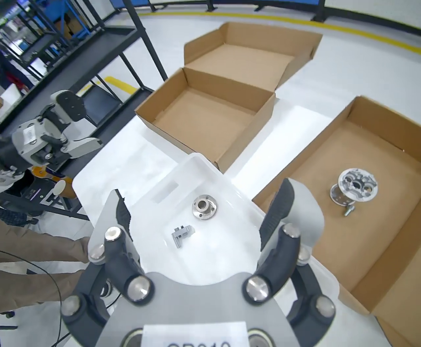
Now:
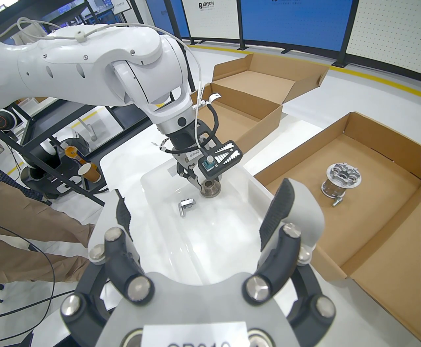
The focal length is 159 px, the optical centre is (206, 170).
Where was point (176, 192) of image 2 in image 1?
[168, 220]
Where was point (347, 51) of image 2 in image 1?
[326, 4]
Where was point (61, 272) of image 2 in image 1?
[67, 290]
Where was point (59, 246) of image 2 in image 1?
[57, 264]
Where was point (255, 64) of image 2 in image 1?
[232, 35]
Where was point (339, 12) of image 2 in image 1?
out of view
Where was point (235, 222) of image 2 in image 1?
[240, 248]
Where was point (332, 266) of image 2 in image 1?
[354, 301]
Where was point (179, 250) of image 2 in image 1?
hidden
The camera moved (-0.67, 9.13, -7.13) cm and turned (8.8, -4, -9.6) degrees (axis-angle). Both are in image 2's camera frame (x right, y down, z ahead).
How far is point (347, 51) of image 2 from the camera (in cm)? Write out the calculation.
Match in image 1: (326, 4)
Lens distortion: too large to triangulate
Depth by eye ≈ 130.3 cm
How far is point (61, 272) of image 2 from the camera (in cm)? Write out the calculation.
Match in image 1: (67, 290)
Lens distortion: too large to triangulate
Depth by eye ≈ 87.7 cm
